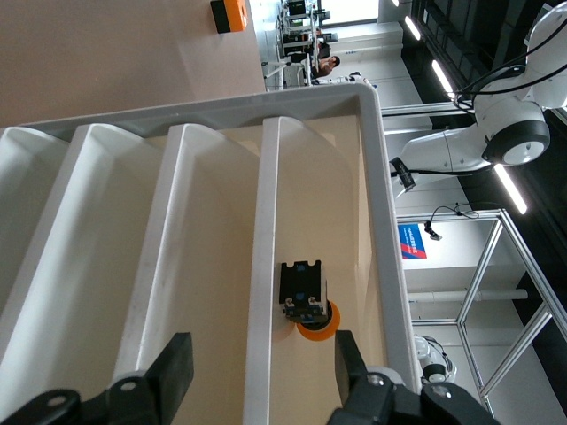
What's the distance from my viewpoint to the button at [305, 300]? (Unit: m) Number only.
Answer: 0.233
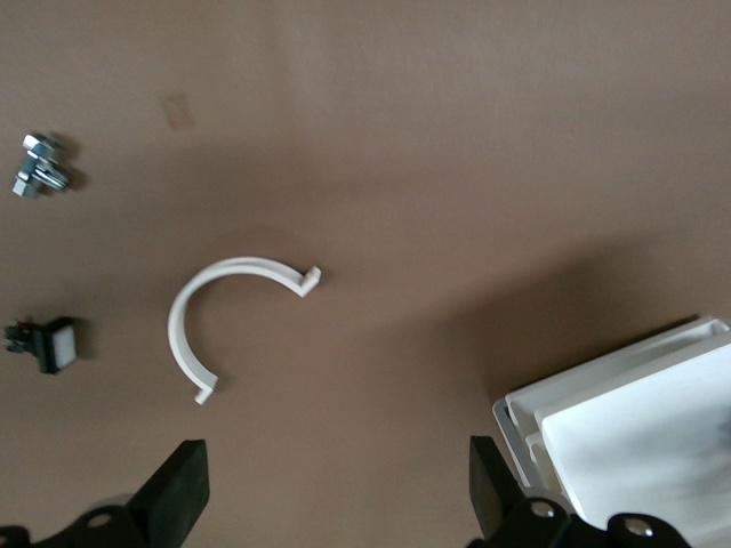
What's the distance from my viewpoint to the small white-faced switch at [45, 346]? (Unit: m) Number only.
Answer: 0.430
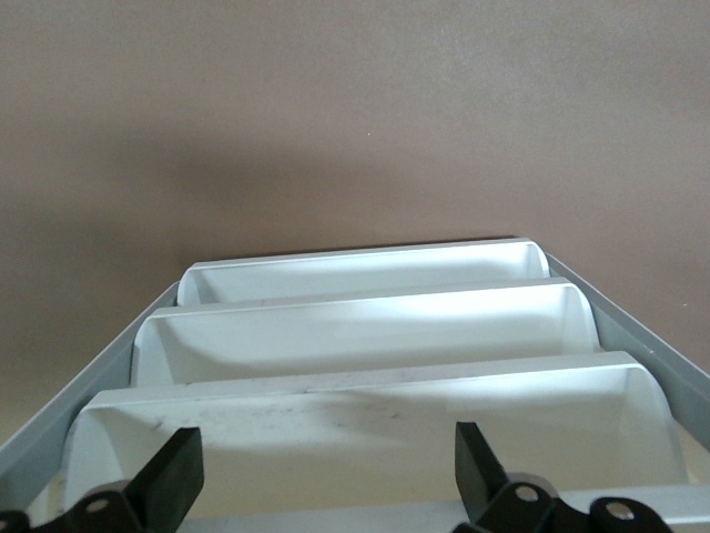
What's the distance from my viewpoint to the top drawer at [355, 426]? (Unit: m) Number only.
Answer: 0.197
